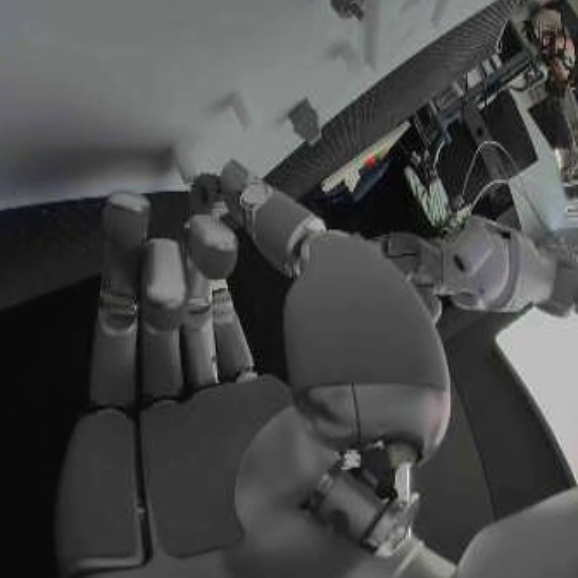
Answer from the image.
<question>Need depth of the surface at <451, 351> from the camera.
(1) 352.2 centimetres (2) 115.5 centimetres (3) 201.7 centimetres (4) 615.1 centimetres</question>
<answer>3</answer>
<question>Could you estimate how far the surface at <416, 83> is from the camera?
(1) 52.2 centimetres (2) 26.7 centimetres</question>
<answer>2</answer>
<question>Is the gap between the camera and the surface at <275, 118> smaller than 9 centimetres?
(1) Yes (2) No</question>
<answer>2</answer>
<question>How far is the surface at <401, 69> to the surface at <178, 150>?
(1) 49.3 centimetres (2) 34.7 centimetres (3) 24.4 centimetres</question>
<answer>3</answer>
<question>how far away is the surface at <192, 138> from the camera in this shot
(1) 5.3 centimetres (2) 15.1 centimetres (3) 10.7 centimetres (4) 7.6 centimetres</question>
<answer>3</answer>
